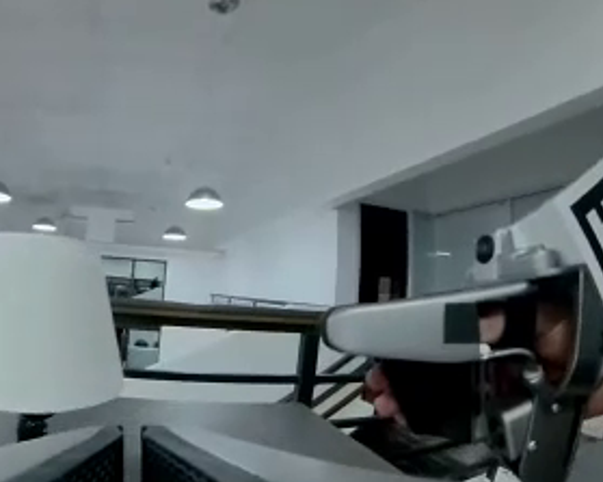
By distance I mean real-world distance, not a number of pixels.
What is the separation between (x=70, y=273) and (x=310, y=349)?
3.184 feet

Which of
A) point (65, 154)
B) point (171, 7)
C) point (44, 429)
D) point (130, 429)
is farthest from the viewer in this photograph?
point (65, 154)

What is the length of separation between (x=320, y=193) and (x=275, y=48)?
1.66 meters

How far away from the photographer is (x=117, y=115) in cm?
368.4

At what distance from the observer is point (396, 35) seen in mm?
2903

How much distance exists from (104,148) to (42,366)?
16.833 feet

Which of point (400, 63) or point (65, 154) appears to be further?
point (65, 154)

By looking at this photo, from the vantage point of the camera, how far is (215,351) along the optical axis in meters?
2.34

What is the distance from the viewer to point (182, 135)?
4389 mm

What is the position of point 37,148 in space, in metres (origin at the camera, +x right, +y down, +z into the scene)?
(-3.866, -1.605, 3.809)

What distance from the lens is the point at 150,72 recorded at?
3167mm

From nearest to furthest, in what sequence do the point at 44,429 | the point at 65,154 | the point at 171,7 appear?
the point at 44,429 → the point at 171,7 → the point at 65,154

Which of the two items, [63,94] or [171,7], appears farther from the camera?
[63,94]

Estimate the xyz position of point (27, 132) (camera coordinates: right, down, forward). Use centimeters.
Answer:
(-371.3, -173.1, 342.2)

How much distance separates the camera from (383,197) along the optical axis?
4463 millimetres

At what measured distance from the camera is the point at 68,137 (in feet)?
12.48

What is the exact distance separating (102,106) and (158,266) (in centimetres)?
389.0

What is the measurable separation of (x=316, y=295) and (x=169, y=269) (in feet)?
12.11

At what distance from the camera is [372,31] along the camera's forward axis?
3.14 metres

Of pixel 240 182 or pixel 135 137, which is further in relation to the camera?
pixel 240 182

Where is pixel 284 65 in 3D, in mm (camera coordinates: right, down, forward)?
(-69, -1894, 3512)

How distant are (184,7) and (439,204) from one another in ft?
12.69

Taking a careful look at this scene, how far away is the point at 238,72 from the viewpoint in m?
3.48
